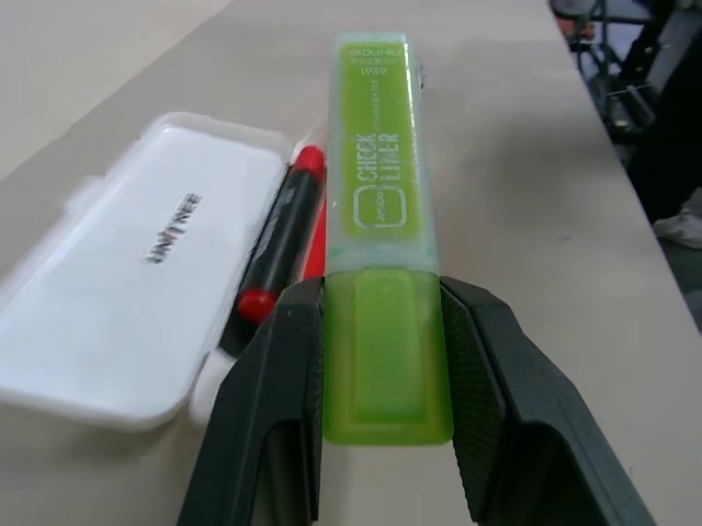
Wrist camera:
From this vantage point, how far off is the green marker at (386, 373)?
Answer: 80 mm.
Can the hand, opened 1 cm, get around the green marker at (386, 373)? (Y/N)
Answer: N.
